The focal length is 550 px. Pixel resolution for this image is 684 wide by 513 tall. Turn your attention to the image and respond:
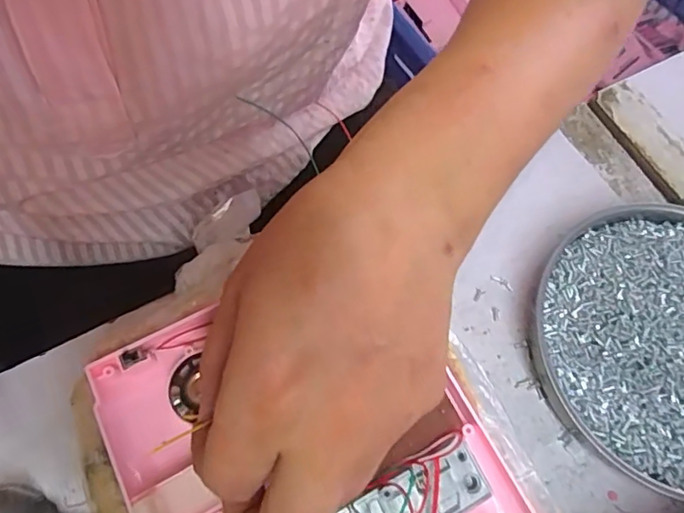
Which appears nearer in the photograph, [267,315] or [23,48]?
[267,315]

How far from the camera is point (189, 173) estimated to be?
0.303m

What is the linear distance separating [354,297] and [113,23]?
13.2cm

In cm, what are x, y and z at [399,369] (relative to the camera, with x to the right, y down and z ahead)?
(1.8, 3.5, 17.4)

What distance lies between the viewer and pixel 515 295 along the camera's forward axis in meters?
0.289

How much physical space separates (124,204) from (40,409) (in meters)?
0.105

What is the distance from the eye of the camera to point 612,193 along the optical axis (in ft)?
1.033

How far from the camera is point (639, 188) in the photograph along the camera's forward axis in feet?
1.035

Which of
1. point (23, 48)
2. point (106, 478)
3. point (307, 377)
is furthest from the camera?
point (106, 478)

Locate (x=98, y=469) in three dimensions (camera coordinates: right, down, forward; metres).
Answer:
(-0.091, 0.079, 0.211)

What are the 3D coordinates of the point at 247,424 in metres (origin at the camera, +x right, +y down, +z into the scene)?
(-0.028, 0.048, 0.163)

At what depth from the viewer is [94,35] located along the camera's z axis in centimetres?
19.2

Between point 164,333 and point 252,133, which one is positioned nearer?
point 164,333

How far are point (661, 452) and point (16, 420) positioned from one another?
11.43 inches

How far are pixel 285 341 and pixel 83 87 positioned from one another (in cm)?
12.5

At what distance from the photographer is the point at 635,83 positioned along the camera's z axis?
1.085 ft

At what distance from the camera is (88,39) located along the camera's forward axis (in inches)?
7.57

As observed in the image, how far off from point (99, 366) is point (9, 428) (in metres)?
0.069

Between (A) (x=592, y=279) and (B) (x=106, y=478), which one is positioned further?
(A) (x=592, y=279)

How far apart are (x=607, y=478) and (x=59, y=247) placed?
31.9cm

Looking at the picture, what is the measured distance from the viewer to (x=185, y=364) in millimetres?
233

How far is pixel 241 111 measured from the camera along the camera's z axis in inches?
10.79

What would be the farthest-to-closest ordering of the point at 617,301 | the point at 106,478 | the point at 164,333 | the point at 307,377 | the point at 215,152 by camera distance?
the point at 215,152 → the point at 617,301 → the point at 164,333 → the point at 106,478 → the point at 307,377
